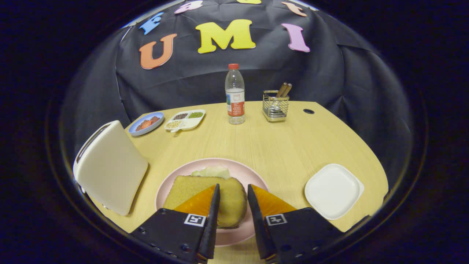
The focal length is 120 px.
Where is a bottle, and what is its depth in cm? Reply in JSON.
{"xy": [233, 81], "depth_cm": 32.2}
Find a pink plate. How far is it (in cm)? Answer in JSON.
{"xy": [243, 173], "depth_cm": 20.7}
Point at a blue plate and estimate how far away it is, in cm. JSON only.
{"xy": [155, 114], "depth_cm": 51.3}
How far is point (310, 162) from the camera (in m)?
0.244
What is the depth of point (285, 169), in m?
0.238
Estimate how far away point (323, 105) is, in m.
0.724
